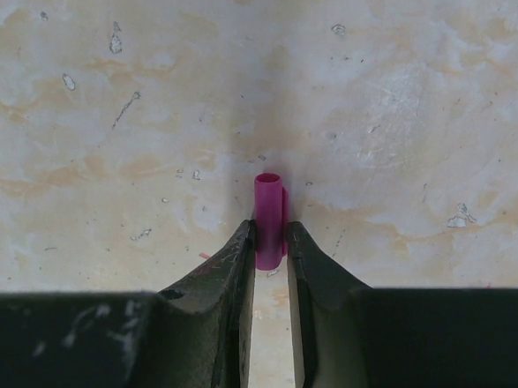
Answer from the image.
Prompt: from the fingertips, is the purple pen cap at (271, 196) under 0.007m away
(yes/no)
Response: No

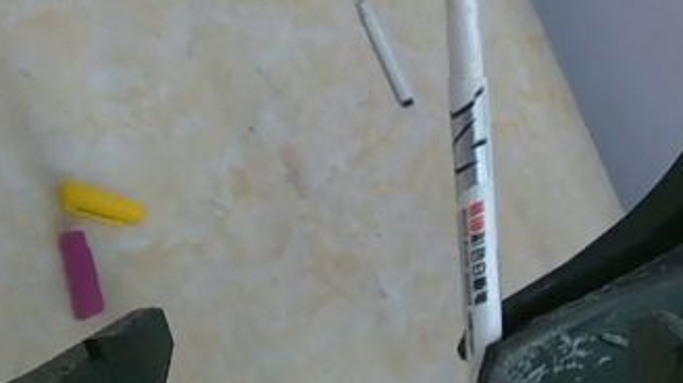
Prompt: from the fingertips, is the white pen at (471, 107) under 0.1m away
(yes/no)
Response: Yes

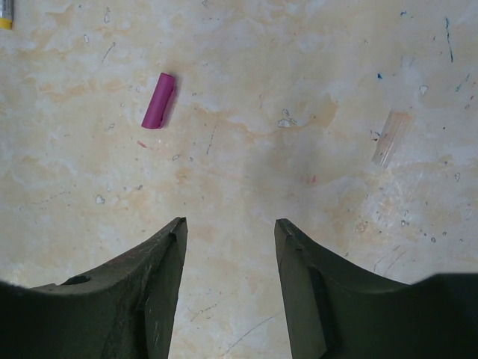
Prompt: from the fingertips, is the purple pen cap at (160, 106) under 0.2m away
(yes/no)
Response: Yes

